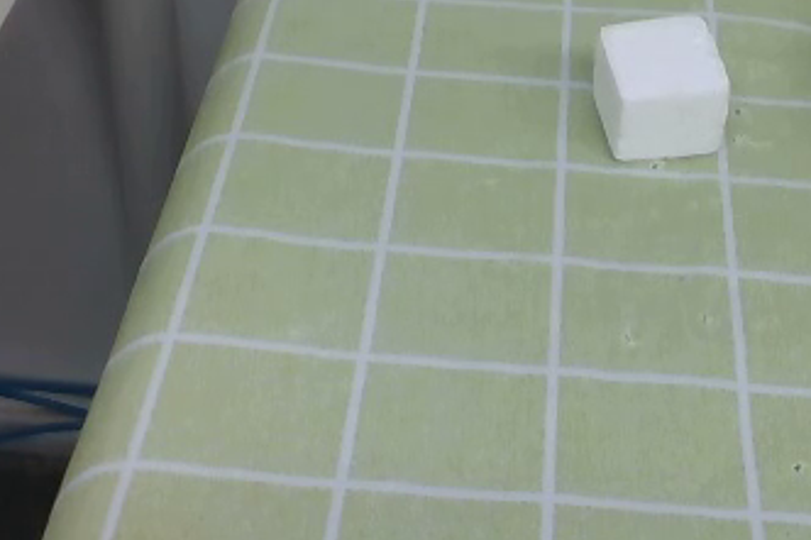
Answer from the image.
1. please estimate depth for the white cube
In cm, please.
roughly 44.1 centimeters
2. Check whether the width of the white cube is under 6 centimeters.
yes
